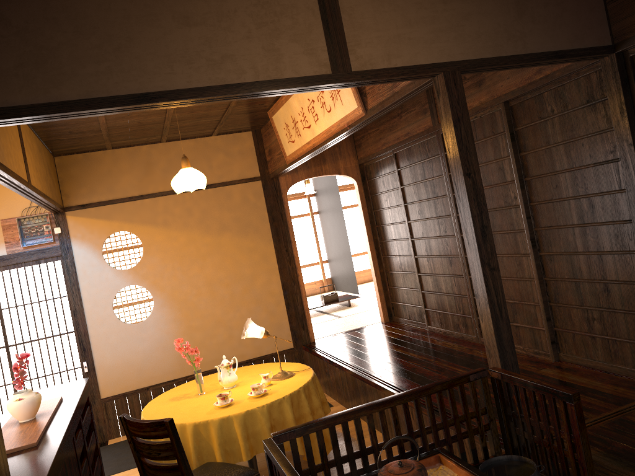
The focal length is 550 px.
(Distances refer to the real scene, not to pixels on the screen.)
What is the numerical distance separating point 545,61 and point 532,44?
0.12 metres

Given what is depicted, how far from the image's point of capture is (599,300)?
371 centimetres

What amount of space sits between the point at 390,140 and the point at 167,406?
351 cm

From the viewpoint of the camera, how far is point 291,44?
8.43ft

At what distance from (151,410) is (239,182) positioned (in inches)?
118

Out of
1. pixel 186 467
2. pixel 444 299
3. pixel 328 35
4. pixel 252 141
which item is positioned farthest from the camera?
pixel 252 141

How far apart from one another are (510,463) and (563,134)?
2.28m

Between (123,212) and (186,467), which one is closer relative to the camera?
(186,467)

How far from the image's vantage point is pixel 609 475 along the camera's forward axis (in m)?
2.47

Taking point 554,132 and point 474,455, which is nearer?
point 474,455

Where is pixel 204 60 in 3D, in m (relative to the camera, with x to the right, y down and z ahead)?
(-0.50, -0.72, 2.44)

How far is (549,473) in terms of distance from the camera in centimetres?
244

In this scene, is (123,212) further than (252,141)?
No

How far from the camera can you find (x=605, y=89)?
3362 millimetres

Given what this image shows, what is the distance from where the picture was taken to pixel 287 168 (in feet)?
19.0

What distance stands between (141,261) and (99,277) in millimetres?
459

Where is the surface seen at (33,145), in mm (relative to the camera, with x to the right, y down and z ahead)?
(-2352, -637, 4557)

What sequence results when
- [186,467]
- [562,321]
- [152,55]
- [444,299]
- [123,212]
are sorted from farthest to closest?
1. [123,212]
2. [444,299]
3. [562,321]
4. [186,467]
5. [152,55]

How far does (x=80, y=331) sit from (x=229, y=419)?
114 inches

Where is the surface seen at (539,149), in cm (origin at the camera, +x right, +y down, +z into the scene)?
(160, -53, 395)

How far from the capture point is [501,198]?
4.41 metres

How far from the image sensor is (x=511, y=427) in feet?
8.66

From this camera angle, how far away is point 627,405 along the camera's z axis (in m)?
3.15
